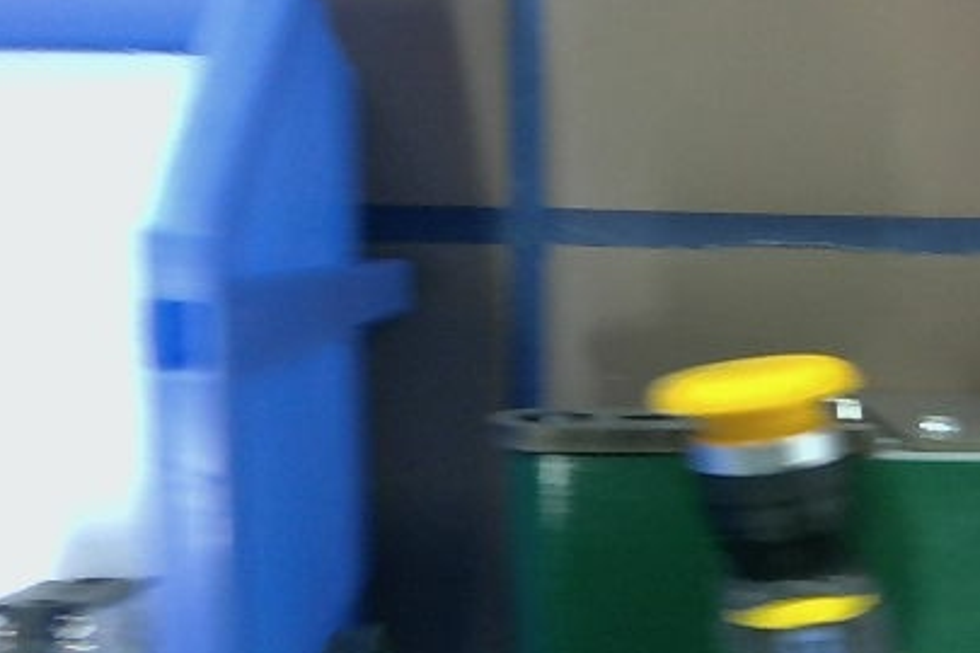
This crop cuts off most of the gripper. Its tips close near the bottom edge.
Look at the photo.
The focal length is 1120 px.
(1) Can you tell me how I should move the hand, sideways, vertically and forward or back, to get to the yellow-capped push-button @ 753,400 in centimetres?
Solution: Right by 1.1 cm, then up by 1.8 cm, then forward by 7.2 cm.
